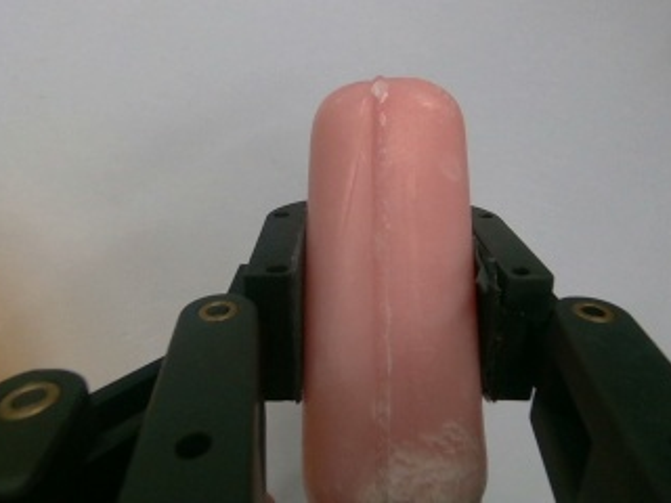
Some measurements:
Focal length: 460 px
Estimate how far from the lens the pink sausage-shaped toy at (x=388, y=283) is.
77 millimeters

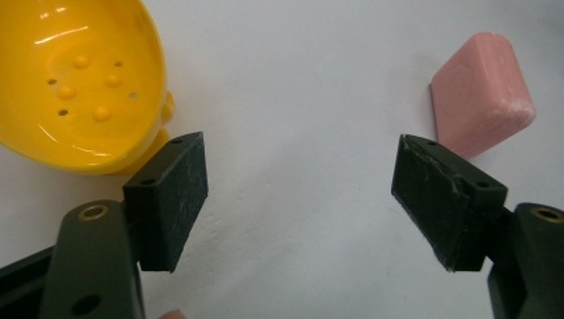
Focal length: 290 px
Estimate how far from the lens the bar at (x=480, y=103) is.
174 millimeters

